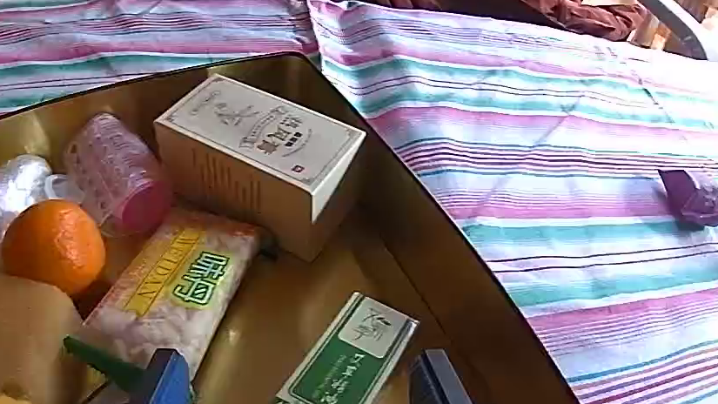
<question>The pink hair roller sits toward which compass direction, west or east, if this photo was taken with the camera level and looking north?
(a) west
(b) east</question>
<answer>a</answer>
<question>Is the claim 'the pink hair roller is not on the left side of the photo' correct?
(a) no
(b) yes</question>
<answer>a</answer>
